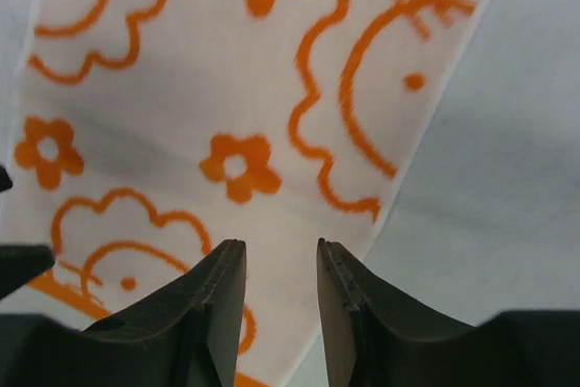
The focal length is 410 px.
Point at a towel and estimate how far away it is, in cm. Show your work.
Position in the image: (217, 92)
Endpoints: (34, 6), (400, 180)
Span in the image = sqrt((400 - 34)^2 + (180 - 6)^2) = 405 px
True span ≈ 24.5 cm
Depth = focal length * true span / span in the image = 410 * 24.5 / 405 = 24.8 cm
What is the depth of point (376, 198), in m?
0.235
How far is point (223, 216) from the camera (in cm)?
25.8
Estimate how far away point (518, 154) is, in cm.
21.4
